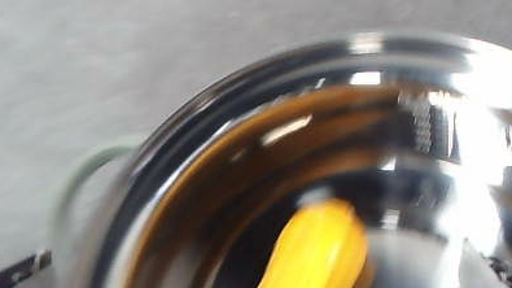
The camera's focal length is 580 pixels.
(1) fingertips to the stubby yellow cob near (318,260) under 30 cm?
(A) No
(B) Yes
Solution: (B)
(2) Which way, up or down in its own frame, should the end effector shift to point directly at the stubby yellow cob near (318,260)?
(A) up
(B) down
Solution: (B)
